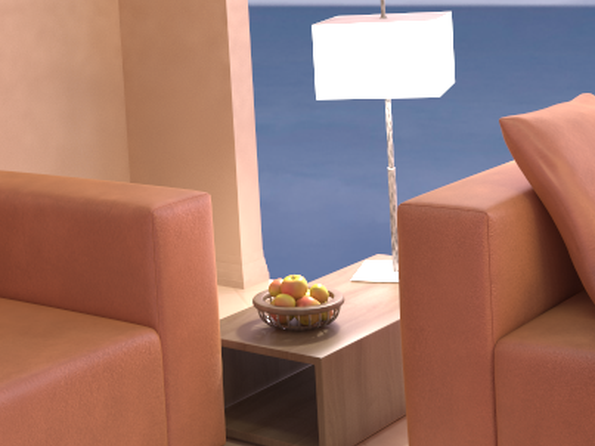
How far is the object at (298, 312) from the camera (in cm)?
337.2
